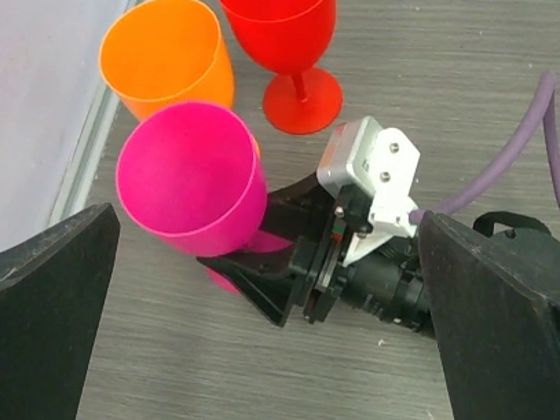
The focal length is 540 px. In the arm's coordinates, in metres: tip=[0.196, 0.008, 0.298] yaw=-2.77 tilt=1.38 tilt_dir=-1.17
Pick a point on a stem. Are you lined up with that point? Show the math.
Stem: pixel (300, 92)
Where the gripper would land, going straight down: (331, 364)
Error right in the picture ≈ -0.015 m
Error up in the picture ≈ 0.230 m
Picture right, in the arm's axes = (cos(yaw), sin(yaw)) = (cos(-2.77), sin(-2.77)) = (-0.932, -0.363)
Picture up, in the arm's axes = (-sin(yaw), cos(yaw)) = (0.363, -0.932)
Move = error right × picture right + error up × picture up = -0.015 × (-0.932, -0.363) + 0.230 × (0.363, -0.932) = (0.097, -0.209) m
Goal = tip + move = (0.196, 0.008) + (0.097, -0.209) = (0.293, -0.201) m
Distance to move = √(0.097² + (-0.209)²) = 0.230 m
Lined up (within 0.02 m)? 0.230 ≥ 0.02, so no
